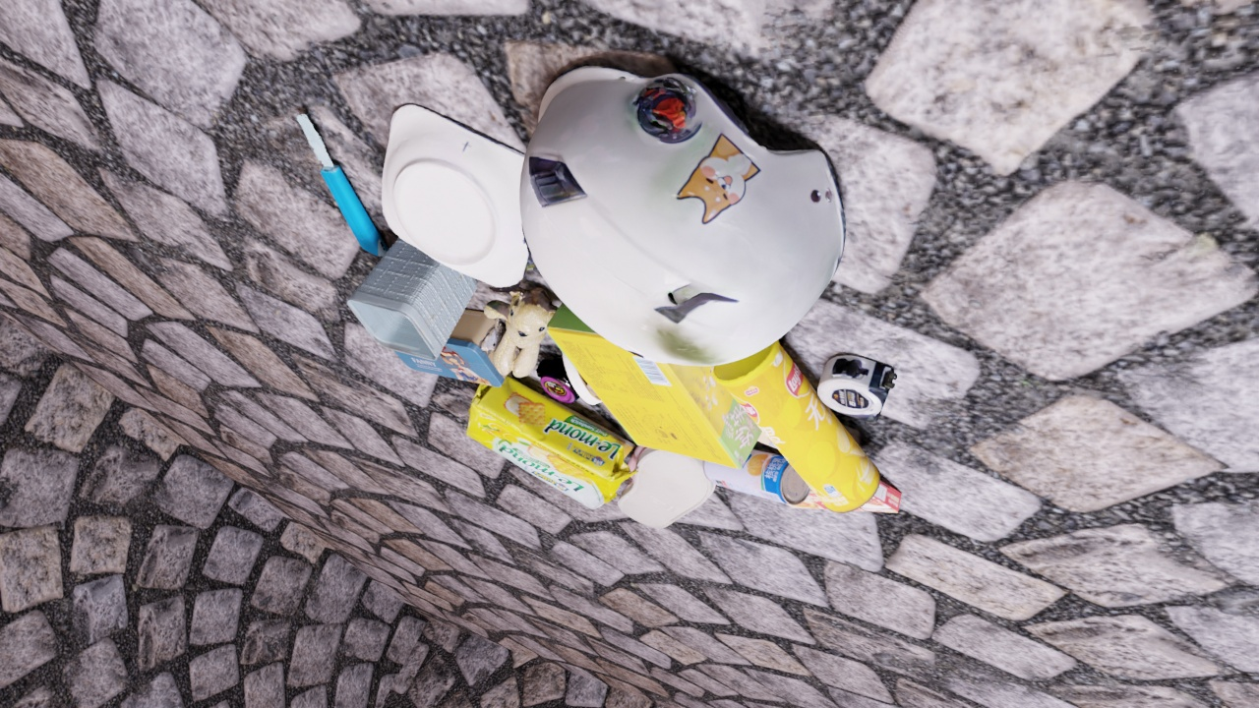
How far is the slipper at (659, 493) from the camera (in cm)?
123.1
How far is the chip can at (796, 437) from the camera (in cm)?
91.1
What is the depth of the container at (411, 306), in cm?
101.3
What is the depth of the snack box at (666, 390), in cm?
95.3
